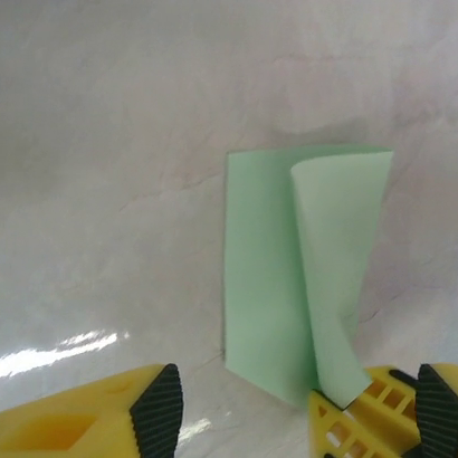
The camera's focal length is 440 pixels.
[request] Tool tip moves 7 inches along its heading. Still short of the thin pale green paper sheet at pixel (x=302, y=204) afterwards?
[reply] no
